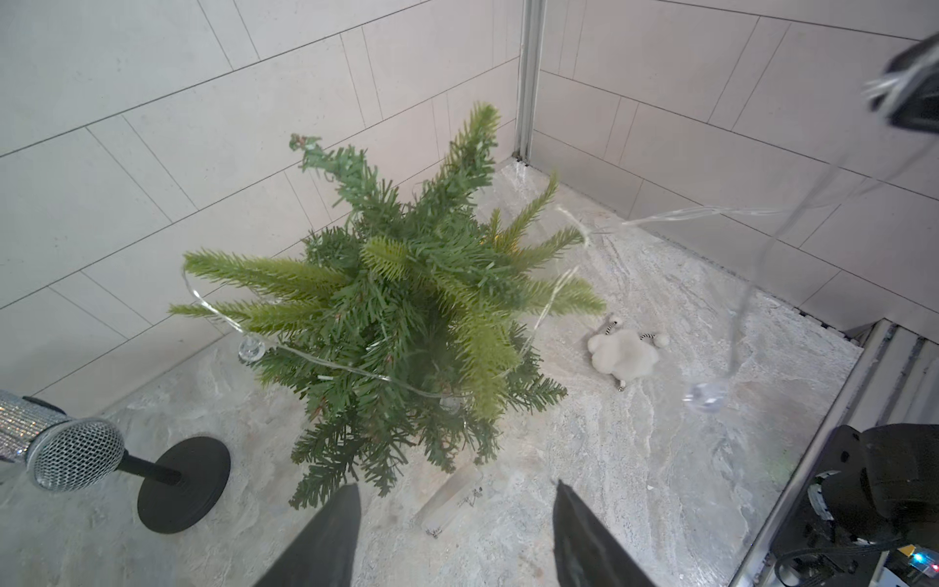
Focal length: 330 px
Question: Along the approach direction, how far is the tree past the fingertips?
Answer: approx. 147 millimeters

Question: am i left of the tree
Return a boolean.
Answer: false

